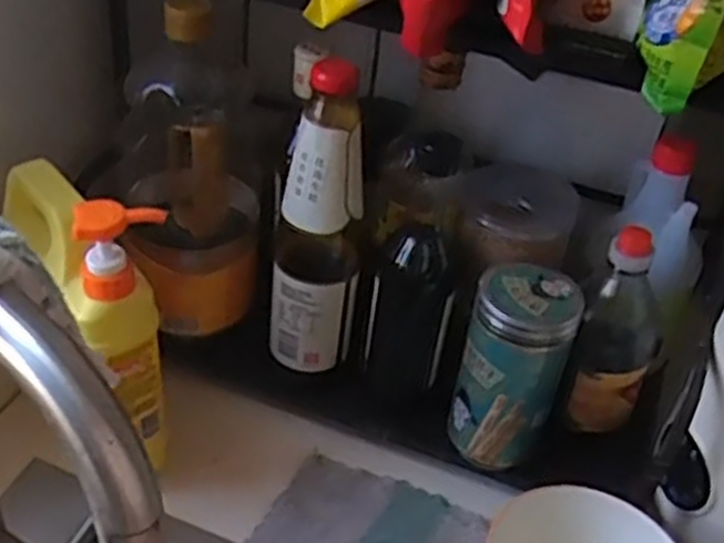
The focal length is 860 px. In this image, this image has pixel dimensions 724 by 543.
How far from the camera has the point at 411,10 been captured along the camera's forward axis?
0.54 meters

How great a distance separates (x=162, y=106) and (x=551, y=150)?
13.18 inches

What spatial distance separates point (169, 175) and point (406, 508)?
31.4cm

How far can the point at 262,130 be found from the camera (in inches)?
31.35

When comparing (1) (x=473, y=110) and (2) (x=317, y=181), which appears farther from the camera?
(1) (x=473, y=110)

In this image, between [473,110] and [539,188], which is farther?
[473,110]

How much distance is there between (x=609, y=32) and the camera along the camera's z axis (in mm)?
556

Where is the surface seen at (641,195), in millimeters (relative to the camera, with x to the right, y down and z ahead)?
(218, -59, 678)

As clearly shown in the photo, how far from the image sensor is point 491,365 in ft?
2.01

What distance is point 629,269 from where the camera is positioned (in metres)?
0.61

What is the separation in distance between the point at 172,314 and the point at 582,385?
33.0cm

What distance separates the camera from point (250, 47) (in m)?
0.76

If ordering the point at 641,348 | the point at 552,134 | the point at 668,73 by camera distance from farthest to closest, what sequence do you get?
the point at 552,134 → the point at 641,348 → the point at 668,73

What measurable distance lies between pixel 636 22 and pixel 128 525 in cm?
43.2

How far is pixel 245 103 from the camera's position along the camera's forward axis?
30.96 inches

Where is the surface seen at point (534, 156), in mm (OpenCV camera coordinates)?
(152, -101, 761)

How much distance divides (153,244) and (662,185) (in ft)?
1.28

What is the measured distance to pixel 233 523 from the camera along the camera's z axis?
643 millimetres

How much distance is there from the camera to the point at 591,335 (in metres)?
0.66

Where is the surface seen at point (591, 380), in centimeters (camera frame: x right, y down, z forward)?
(17.4, 8.3, 65.9)

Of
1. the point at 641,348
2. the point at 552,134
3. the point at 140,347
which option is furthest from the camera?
the point at 552,134

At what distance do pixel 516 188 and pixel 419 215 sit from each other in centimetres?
7.7

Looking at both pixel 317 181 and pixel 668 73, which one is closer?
pixel 668 73
